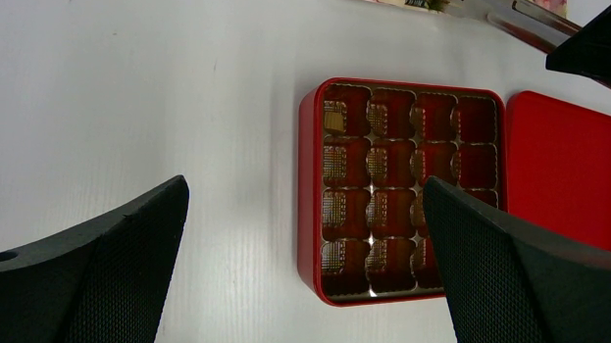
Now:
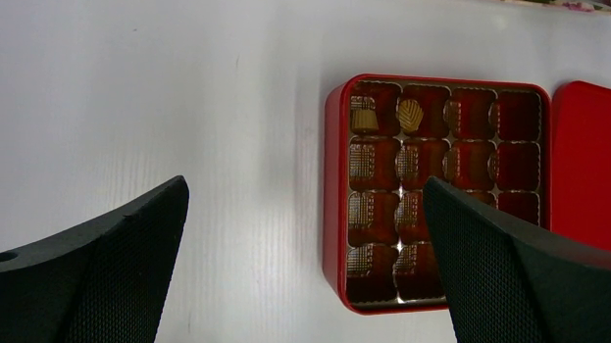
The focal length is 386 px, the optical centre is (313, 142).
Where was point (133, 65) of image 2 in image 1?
[112, 67]
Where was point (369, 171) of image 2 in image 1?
[341, 171]
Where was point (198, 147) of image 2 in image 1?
[176, 148]
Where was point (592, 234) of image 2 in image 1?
hidden
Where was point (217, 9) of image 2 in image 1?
[195, 16]
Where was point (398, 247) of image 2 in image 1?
[370, 241]
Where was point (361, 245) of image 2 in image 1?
[334, 240]
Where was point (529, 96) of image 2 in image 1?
[485, 102]
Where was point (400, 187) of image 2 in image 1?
[371, 186]
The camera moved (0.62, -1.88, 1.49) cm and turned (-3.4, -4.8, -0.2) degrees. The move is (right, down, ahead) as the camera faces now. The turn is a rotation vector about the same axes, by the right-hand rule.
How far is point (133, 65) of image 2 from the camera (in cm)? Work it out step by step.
Same point in image 1: (112, 67)
Lens distortion: small
Corrected for the turn = (112, 67) rotated by (3.4, 4.8, 0.2) degrees = (149, 46)
Parallax in y = 46 - 65 = -19 px
Pixels from centre = 46 - 142 = -96 px
Depth = (focal length * move down - pixels from centre * move ahead) / parallax = (386 * (-1.88) - (-96) * 1.49) / (-19) = (-725.68 - (-143.04)) / (-19) = -582.64 / (-19) = 30.7 cm
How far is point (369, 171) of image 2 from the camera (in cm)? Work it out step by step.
Same point in image 1: (341, 171)
Lens distortion: small
Corrected for the turn = (341, 171) rotated by (3.4, 4.8, 0.2) degrees = (374, 148)
Parallax in y = 148 - 171 = -23 px
Pixels from centre = 148 - 142 = 6 px
Depth = (focal length * move down - pixels from centre * move ahead) / parallax = (386 * (-1.88) - 6 * 1.49) / (-23) = (-725.68 - 8.94) / (-23) = -734.62 / (-23) = 31.9 cm
